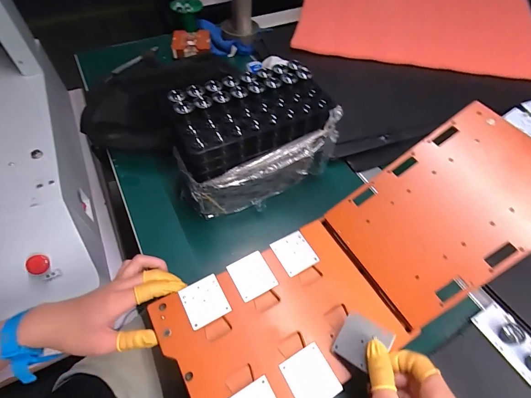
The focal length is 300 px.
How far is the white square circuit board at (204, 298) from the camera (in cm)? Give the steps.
Edge pixels: (185, 312), (224, 292)
Actual size ~ 4.8 cm
Apparent size = sqrt((224 - 185)**2 + (312 - 292)**2) = 44 px
Distance from the camera = focal length * actual size / apparent size = 300 * 4.8 / 44 = 32.7 cm
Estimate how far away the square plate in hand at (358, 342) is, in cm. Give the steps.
Edge pixels: (344, 320), (390, 348)
Actual size ~ 5.3 cm
Apparent size = sqrt((390 - 344)**2 + (348 - 320)**2) = 54 px
Distance from the camera = focal length * actual size / apparent size = 300 * 5.3 / 54 = 29.4 cm
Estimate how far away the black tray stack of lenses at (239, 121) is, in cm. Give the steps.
Edge pixels: (175, 145), (316, 83)
Actual size ~ 19.4 cm
Apparent size = sqrt((316 - 175)**2 + (145 - 83)**2) = 154 px
Distance from the camera = focal length * actual size / apparent size = 300 * 19.4 / 154 = 37.8 cm
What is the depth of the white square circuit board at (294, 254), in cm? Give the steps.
Edge pixels: (284, 237), (305, 269)
Actual size ~ 4.8 cm
Apparent size = sqrt((305 - 284)**2 + (269 - 237)**2) = 38 px
Distance from the camera = focal length * actual size / apparent size = 300 * 4.8 / 38 = 37.9 cm
